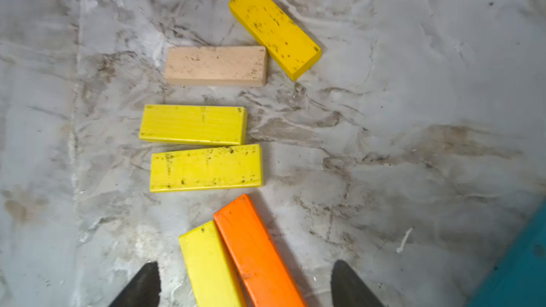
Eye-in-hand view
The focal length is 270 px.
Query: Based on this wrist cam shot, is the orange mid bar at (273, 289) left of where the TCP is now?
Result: nope
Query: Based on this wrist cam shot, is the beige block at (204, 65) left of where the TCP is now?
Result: yep
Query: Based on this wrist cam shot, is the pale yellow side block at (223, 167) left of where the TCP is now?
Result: yep
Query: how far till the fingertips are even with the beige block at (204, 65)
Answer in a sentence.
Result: Depth-wise, along the approach, the beige block at (204, 65) lies in front of the fingers by 165 mm.
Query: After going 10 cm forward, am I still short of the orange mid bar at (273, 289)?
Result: nope
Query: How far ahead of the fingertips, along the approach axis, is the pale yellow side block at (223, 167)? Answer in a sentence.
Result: The approach depth from the fingertips to the pale yellow side block at (223, 167) is about 106 mm.
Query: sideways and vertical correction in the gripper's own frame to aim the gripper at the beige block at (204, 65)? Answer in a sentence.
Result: The sideways and vertical offset from the gripper's axis to the beige block at (204, 65) is 37 mm to the left and 29 mm up.
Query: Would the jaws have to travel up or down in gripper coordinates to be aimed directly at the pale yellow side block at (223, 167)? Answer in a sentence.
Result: In the gripper frame, the vertical direction toward the pale yellow side block at (223, 167) is down.
